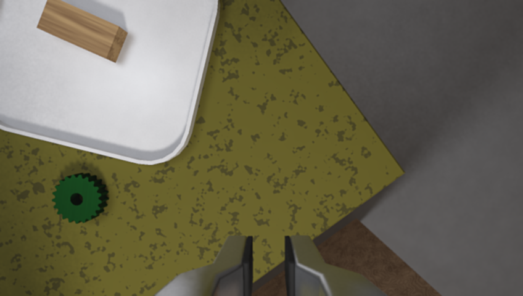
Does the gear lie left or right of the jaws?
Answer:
left
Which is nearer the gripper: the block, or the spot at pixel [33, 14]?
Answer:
block
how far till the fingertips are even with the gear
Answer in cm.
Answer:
11.5
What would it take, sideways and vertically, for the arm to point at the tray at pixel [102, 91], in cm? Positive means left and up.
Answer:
(14.2, 8.6)
